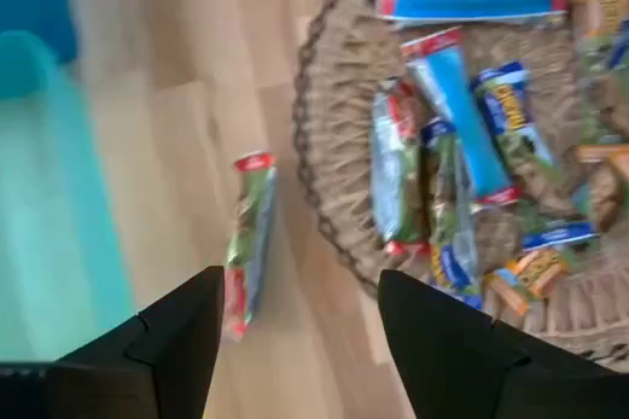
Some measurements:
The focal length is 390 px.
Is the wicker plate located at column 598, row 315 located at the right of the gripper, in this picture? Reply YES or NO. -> YES.
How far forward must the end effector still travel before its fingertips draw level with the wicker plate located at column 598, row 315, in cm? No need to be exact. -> 15
